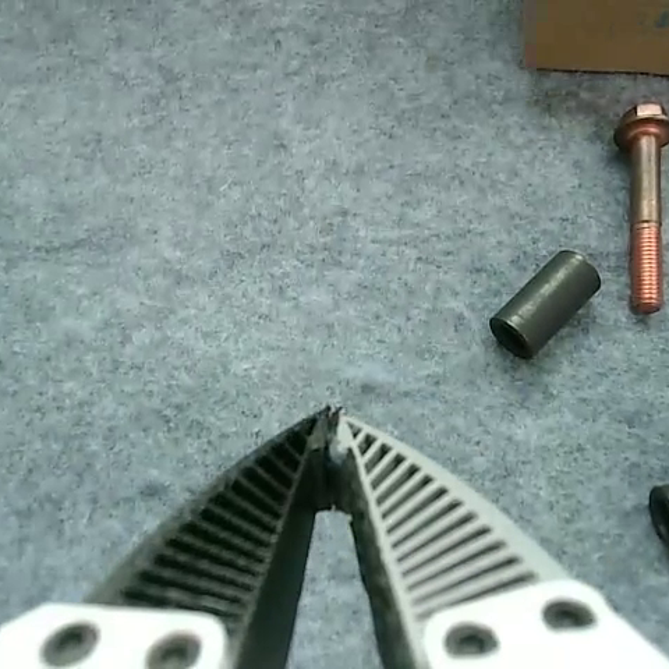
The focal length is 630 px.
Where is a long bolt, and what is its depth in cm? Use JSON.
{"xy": [644, 208], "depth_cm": 21.4}
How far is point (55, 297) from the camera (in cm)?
22.6
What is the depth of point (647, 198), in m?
0.215
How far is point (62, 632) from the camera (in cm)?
7.3
